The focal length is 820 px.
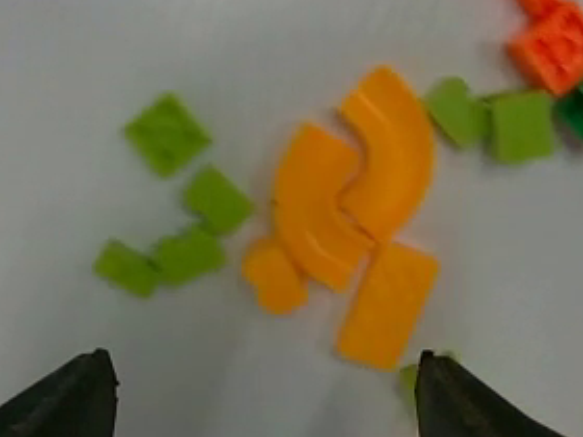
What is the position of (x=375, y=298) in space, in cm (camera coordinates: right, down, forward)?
(2.2, 2.1, 20.7)

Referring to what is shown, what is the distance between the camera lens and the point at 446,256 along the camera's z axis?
0.703 ft

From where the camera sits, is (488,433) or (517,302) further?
(517,302)

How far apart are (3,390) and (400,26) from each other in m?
0.14

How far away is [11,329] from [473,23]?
0.461 feet

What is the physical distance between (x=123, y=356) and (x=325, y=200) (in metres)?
0.07

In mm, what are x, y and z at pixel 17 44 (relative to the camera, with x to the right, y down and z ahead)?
(-65, -41, 197)

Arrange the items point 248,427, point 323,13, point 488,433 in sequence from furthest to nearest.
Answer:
point 248,427 → point 323,13 → point 488,433

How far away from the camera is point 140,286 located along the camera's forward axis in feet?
0.66

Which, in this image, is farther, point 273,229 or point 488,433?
point 273,229

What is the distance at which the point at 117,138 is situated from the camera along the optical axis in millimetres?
203

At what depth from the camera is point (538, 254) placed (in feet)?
0.71

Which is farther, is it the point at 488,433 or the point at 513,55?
the point at 513,55

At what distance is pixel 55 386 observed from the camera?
4.99 inches

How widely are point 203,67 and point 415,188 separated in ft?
0.20

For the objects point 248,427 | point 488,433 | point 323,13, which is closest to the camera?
point 488,433

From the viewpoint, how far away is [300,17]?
0.20 meters

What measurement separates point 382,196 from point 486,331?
50mm

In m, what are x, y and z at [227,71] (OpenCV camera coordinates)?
(-0.015, -0.035, 0.201)

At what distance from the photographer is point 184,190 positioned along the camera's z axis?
20.6cm

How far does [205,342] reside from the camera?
215mm

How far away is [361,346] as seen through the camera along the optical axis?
21.1 centimetres

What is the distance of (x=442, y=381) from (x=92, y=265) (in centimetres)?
11.2
